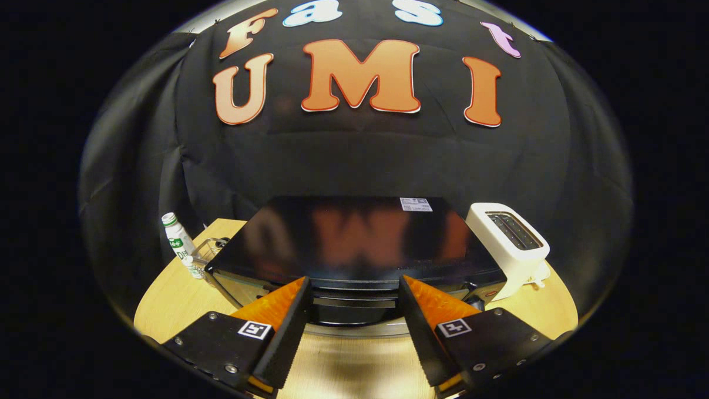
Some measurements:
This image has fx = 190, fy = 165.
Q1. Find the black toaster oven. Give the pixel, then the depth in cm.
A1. (353, 237), 19.4 centimetres

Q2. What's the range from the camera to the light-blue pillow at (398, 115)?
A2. I don't see a light-blue pillow.

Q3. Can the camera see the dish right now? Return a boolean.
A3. false

